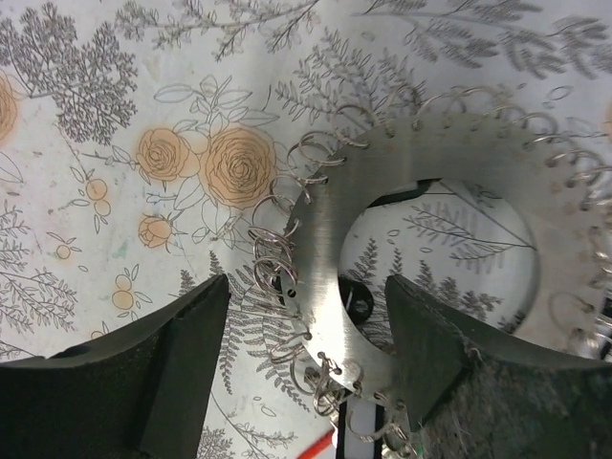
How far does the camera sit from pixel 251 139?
0.180 m

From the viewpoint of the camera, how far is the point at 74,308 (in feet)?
0.690

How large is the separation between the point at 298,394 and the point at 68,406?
0.156m

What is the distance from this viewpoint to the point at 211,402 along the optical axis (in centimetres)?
20.5

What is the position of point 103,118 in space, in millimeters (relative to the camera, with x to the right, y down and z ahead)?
(-106, -60, 191)

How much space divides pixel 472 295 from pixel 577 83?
10.0 centimetres

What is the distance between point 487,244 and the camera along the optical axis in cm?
17.0

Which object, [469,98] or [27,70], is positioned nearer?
[469,98]

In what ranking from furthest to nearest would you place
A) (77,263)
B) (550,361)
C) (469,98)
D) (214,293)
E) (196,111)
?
(77,263)
(196,111)
(469,98)
(214,293)
(550,361)

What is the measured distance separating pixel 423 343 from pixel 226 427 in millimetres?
151

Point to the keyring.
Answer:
[460, 153]

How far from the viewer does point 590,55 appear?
0.502ft

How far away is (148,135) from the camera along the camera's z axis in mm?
188

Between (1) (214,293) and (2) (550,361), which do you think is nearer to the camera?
(2) (550,361)

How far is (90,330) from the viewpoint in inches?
8.31

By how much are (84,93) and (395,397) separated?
0.218 metres

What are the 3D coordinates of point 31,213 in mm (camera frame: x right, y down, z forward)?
(-155, -11, 206)

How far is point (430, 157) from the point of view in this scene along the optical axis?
0.166 m
